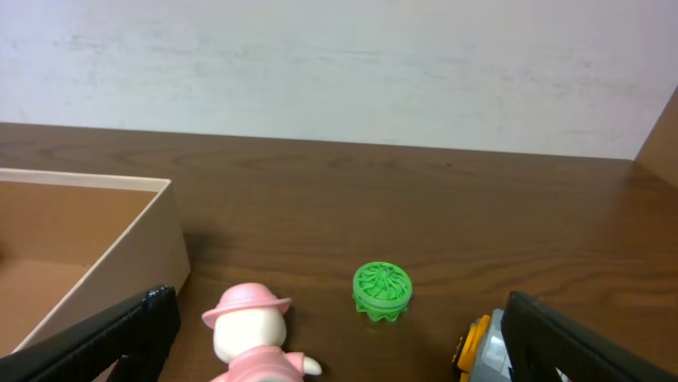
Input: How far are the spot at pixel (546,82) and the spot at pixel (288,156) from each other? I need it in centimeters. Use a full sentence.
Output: Between the spot at pixel (546,82) and the spot at pixel (288,156), the distance is 43.7 cm.
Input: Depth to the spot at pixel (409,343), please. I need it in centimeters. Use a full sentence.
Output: The depth at the spot at pixel (409,343) is 27.8 cm.
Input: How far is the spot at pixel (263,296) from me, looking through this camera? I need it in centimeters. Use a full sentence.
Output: Seen from the camera, the spot at pixel (263,296) lies at a depth of 24.9 cm.
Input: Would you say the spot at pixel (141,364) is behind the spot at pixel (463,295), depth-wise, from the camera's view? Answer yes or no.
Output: no
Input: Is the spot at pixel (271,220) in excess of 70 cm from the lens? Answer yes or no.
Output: no
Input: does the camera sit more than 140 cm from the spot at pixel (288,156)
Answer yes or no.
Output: no
